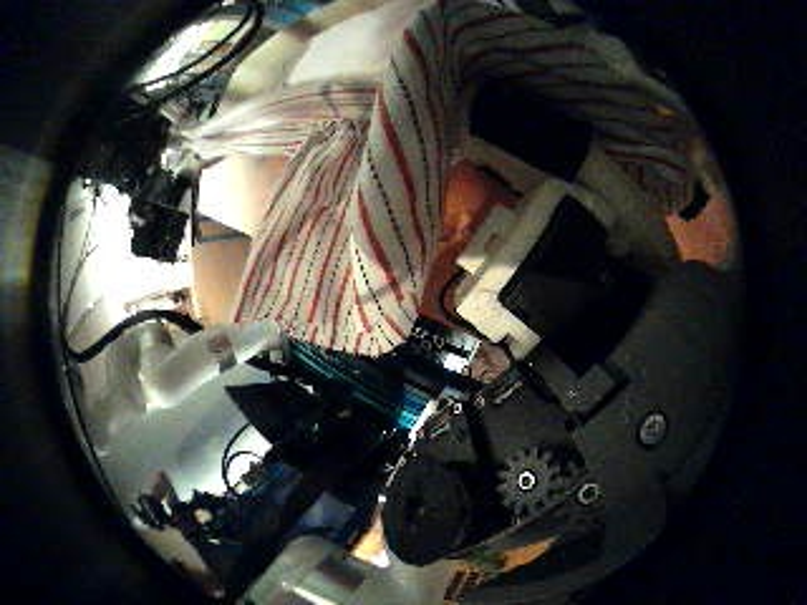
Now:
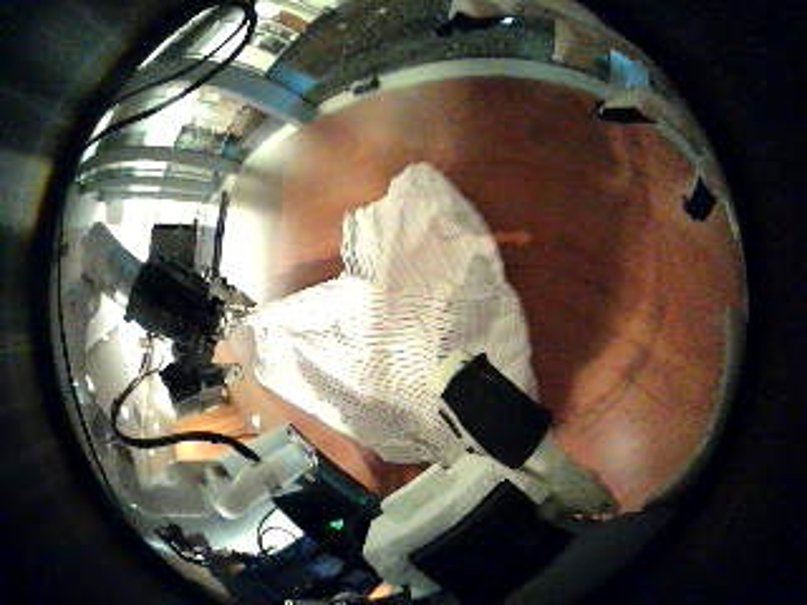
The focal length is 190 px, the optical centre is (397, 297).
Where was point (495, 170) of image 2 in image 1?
out of view
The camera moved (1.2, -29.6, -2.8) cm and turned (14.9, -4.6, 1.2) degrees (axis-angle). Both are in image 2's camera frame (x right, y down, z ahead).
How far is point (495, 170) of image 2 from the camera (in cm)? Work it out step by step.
In image 1: out of view, so can't triangulate
Depth ≈ 13.1 cm
